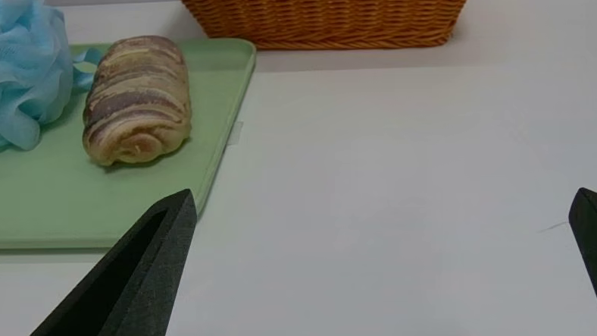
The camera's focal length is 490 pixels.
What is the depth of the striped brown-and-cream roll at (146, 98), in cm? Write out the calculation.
Physical size: about 6.4 cm
Opposite edges: (86, 104), (189, 95)
Apparent size = sqrt((189 - 86)^2 + (104 - 95)^2) = 103 px
Depth = focal length * physical size / apparent size = 490 * 6.4 / 103 = 30.4 cm
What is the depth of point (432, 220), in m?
0.269
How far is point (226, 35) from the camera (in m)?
0.452
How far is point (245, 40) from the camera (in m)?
0.445
